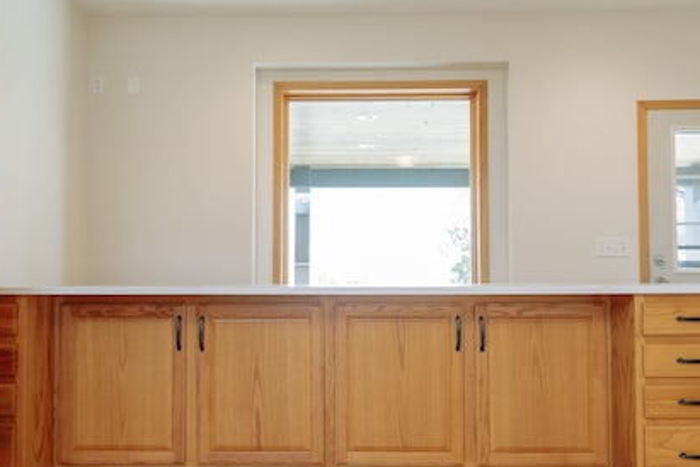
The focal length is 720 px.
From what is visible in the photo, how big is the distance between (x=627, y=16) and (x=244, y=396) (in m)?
3.22

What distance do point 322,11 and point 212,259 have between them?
64.2 inches

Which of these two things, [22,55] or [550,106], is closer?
[22,55]

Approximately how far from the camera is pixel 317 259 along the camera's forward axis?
9.34 metres

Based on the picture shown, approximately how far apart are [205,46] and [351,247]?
5344mm

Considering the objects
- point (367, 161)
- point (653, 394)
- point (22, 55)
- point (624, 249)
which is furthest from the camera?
point (367, 161)

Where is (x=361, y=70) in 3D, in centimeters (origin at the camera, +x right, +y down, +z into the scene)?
(7, -101, 451)

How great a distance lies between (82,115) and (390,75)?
6.16 feet

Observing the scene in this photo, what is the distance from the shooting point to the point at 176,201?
14.3 ft

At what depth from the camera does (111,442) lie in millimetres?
2891

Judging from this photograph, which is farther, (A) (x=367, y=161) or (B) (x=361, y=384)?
(A) (x=367, y=161)

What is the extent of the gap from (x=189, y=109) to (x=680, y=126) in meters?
2.95

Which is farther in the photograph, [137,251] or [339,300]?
[137,251]

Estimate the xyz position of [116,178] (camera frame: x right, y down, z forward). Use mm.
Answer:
(-1400, -330, 4365)

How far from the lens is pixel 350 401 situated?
9.43 feet

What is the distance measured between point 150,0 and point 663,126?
3.12m

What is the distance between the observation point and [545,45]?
4.37 m

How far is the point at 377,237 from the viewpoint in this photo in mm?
9607

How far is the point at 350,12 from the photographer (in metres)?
4.39

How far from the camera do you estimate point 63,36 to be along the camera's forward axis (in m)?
4.12

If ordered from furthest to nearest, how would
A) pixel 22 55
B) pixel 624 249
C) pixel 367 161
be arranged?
1. pixel 367 161
2. pixel 624 249
3. pixel 22 55

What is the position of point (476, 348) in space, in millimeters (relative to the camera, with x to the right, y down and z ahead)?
(503, 459, 2863)

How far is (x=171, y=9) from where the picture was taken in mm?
4349
